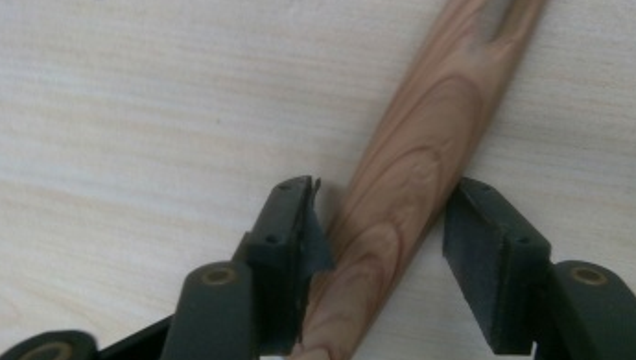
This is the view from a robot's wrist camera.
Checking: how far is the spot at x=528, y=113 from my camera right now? About 0.094 m
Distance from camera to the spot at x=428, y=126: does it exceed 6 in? No
